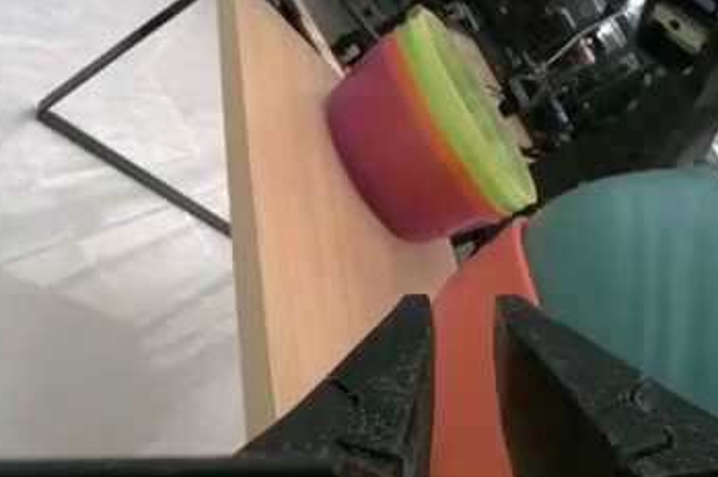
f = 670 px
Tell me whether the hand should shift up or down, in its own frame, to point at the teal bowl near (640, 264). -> Down.
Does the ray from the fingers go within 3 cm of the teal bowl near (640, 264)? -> No.
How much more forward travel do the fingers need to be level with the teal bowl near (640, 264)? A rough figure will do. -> 9 cm.
